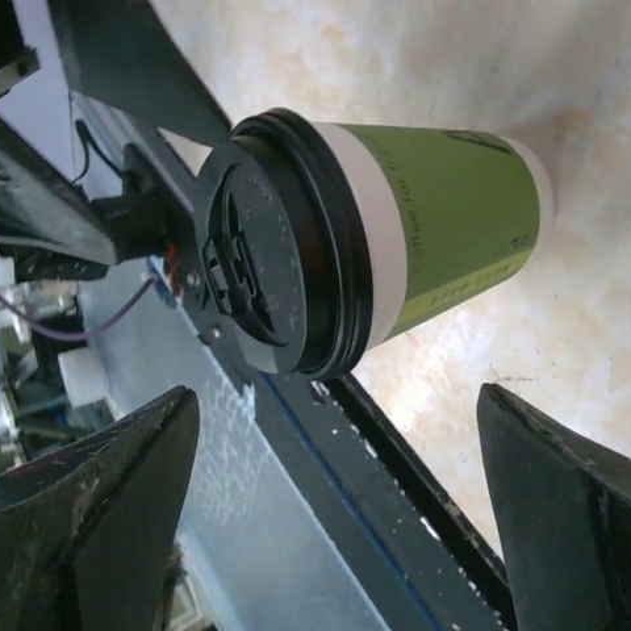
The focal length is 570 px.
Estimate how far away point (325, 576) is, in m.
0.48
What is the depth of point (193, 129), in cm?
22.5
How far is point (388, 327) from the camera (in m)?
0.17
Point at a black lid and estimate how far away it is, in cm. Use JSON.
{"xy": [280, 230], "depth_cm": 16.0}
